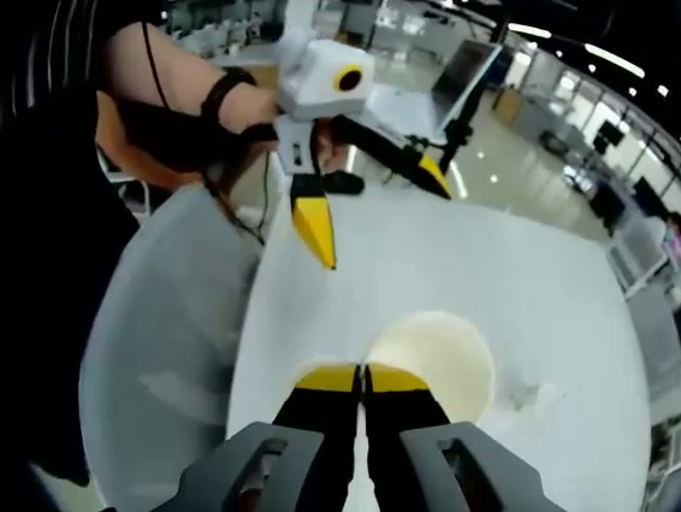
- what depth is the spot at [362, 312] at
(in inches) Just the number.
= 15.2
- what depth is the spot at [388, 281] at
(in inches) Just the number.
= 16.8
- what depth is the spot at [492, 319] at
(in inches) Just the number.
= 15.9
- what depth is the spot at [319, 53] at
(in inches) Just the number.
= 5.1
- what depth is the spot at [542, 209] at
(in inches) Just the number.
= 94.3
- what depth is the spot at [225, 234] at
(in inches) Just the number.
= 13.9
